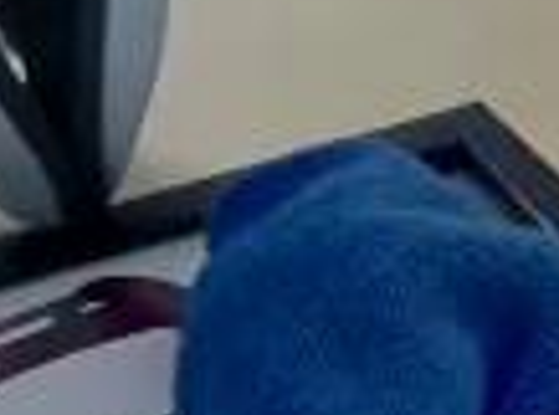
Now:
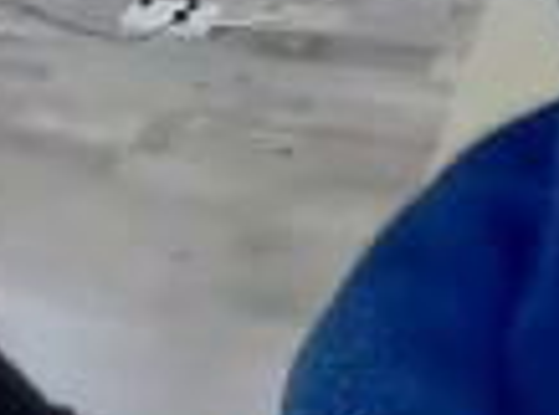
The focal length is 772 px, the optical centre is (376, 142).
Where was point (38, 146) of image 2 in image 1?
out of view
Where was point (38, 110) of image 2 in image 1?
out of view
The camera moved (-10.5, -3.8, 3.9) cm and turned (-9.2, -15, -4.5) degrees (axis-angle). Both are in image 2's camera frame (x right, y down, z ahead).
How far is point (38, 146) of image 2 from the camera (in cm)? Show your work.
In image 1: out of view, so can't triangulate
Depth by eye ≈ 152.5 cm
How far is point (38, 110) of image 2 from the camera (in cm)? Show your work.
In image 1: out of view, so can't triangulate
Depth by eye ≈ 161.2 cm
